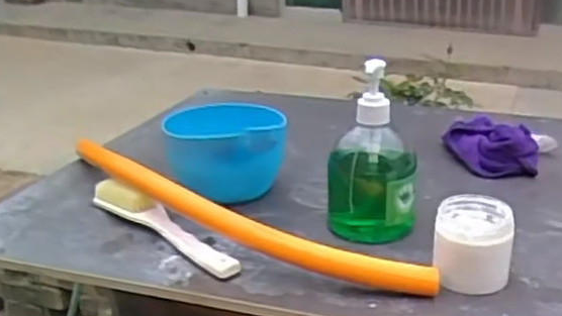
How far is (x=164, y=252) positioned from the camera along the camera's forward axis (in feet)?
2.19

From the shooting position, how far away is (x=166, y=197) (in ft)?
2.22

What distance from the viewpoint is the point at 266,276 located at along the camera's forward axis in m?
0.62

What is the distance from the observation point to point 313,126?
3.425 feet

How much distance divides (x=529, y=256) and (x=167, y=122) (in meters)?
0.41

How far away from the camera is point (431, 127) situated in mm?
1129

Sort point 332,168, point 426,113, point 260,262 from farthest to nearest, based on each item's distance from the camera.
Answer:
1. point 426,113
2. point 332,168
3. point 260,262

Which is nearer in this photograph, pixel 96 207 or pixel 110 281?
pixel 110 281

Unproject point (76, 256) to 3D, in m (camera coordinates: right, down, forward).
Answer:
(-0.191, 0.093, 0.671)

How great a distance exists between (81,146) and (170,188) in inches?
9.96

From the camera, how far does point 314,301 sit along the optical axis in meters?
0.58

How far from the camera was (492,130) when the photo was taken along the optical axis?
0.87m

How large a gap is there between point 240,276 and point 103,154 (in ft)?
0.89

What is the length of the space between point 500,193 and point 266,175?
0.887ft

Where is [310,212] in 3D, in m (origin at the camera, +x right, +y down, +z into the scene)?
(0.032, 0.058, 0.753)

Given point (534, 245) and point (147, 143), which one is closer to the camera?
point (534, 245)

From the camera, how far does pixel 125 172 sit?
745 mm

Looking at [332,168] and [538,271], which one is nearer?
[538,271]

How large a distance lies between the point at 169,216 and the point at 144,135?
332 mm

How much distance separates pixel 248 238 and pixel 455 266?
17.8cm

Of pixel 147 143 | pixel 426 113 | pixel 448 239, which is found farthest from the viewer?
pixel 426 113

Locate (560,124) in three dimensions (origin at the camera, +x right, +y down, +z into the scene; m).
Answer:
(0.406, -0.049, 1.017)

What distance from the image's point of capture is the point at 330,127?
1030 mm
